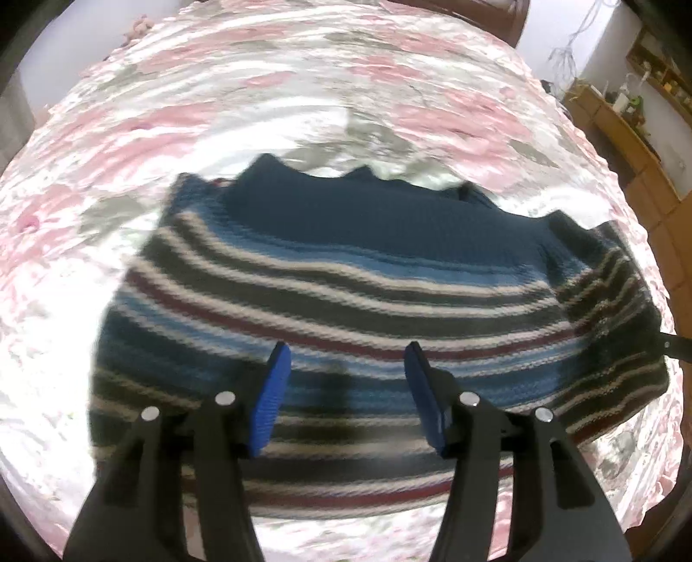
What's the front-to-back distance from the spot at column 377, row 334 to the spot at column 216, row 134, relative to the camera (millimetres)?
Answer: About 66 mm further away.
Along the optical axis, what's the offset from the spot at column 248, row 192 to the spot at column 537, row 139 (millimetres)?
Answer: Something like 204 mm.
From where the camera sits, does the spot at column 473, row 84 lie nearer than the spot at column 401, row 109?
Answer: No.
